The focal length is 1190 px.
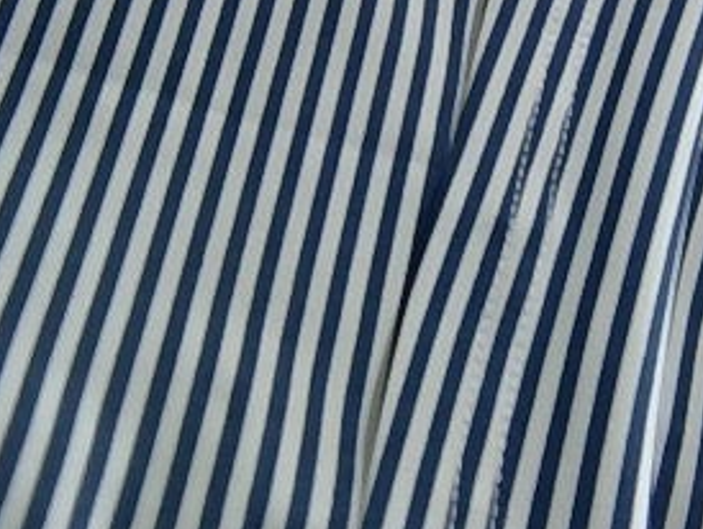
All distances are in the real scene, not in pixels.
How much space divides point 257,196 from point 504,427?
0.057m

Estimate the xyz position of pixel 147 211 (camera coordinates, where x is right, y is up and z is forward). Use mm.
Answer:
(-35, 9, 201)

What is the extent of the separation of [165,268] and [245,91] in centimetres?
3.7

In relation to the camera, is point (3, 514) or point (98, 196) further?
point (98, 196)

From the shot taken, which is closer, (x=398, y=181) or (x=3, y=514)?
(x=3, y=514)

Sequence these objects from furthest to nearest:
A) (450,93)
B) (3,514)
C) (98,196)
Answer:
1. (450,93)
2. (98,196)
3. (3,514)

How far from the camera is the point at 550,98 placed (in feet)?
0.723

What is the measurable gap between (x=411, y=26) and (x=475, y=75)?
0.015 meters

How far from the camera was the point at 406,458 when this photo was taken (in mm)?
194

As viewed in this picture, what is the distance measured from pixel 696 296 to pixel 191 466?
97mm

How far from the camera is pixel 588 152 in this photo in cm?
21.7

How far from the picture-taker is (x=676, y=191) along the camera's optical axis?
21.0cm

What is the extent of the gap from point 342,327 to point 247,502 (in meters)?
0.034

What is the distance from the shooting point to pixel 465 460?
195 millimetres

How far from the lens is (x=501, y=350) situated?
20.4 centimetres

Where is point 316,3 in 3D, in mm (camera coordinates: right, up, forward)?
(-7, 49, 220)

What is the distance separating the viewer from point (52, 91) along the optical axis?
0.673ft

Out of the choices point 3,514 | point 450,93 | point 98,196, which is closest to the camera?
point 3,514

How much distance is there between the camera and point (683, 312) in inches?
8.61

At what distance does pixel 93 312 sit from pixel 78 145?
30 millimetres

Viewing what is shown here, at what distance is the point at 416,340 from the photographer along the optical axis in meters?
0.202

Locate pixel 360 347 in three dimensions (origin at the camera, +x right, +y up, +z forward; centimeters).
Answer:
(0.2, -1.4, 20.4)
